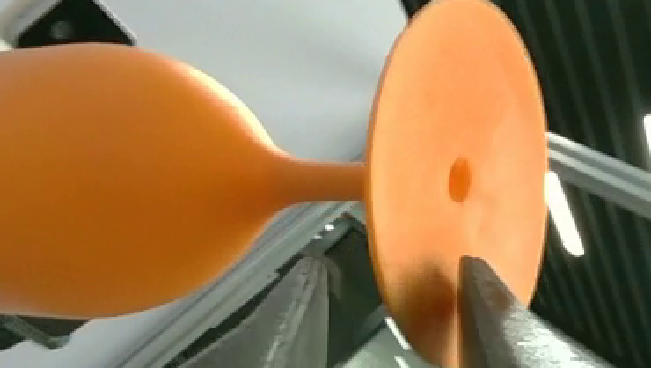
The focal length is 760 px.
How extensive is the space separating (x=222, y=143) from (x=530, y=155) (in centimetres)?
7.0

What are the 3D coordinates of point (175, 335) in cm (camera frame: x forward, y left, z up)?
(89.3, 16.9, -17.3)

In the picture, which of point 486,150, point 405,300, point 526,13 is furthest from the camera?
point 526,13

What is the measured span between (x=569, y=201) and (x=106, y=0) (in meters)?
2.90

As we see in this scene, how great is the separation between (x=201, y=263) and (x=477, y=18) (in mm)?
78

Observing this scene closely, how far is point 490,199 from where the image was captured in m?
0.16

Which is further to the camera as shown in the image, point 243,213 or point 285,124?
point 285,124

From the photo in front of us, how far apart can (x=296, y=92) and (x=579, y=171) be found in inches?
13.10

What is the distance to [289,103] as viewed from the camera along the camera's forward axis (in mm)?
883

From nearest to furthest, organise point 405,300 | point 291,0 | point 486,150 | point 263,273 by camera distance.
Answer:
1. point 405,300
2. point 486,150
3. point 291,0
4. point 263,273

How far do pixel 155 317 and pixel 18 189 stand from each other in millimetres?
762

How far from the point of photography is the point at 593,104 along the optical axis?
2.72 m

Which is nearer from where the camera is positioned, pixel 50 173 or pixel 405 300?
pixel 405 300

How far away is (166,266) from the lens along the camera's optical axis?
166mm

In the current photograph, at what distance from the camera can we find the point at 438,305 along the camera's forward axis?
139 millimetres

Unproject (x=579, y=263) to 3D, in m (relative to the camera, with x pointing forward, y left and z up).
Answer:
(3.586, -1.236, -0.384)

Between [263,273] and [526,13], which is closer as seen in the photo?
[263,273]

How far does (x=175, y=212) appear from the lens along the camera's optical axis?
0.526 ft

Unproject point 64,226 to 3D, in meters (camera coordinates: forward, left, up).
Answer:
(0.166, 0.054, -0.009)

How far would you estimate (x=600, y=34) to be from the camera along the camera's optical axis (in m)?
2.44

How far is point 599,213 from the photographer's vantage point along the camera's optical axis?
3.17 metres

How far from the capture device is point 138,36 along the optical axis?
0.77 m
